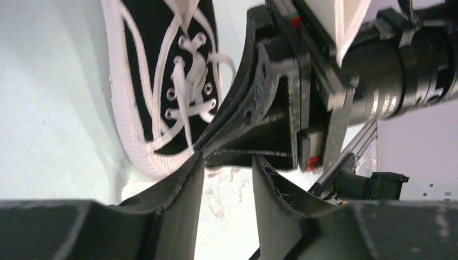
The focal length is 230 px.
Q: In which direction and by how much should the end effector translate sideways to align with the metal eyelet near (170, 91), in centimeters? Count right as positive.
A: -4.4
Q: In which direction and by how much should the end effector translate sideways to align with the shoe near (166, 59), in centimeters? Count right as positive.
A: -4.3
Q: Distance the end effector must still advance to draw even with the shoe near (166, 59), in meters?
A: 0.062
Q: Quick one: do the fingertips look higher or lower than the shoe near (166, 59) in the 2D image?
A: lower
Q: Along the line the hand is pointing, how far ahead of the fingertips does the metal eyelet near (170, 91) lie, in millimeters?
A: 57
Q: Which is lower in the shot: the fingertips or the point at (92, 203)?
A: the point at (92, 203)
